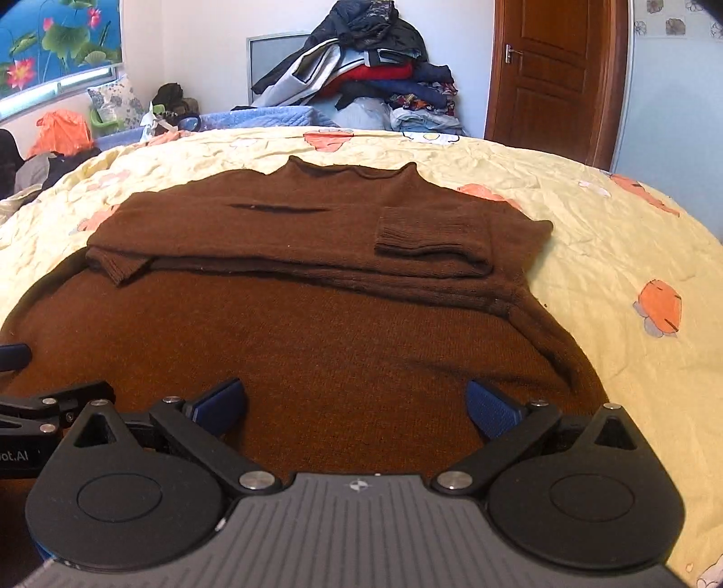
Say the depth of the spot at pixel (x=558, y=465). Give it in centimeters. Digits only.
5.4
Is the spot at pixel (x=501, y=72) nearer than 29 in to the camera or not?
nope
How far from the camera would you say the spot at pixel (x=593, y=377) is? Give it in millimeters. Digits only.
125
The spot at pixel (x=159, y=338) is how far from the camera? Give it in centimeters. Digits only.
16.6
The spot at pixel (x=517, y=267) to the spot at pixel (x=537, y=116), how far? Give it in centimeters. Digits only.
243.6
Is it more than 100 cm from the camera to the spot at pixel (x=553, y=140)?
yep
